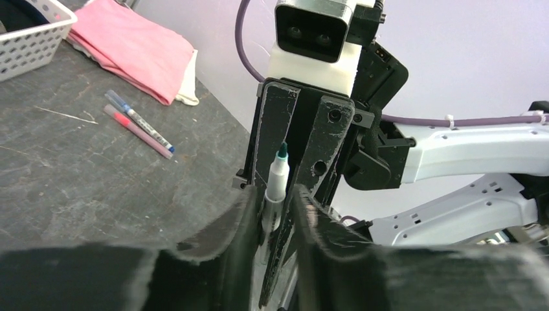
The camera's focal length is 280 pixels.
How far does the hand have to reach forward to get level with the red-ended pen at pixel <109, 109>? Round it. -> Still 24 cm.
Could you estimate how far the white pen at pixel <279, 172> is from the camera? Round it. -> Around 13 cm.
Is the red-ended pen at pixel <109, 109> left or right of the robot hand? -> Left, that's it.
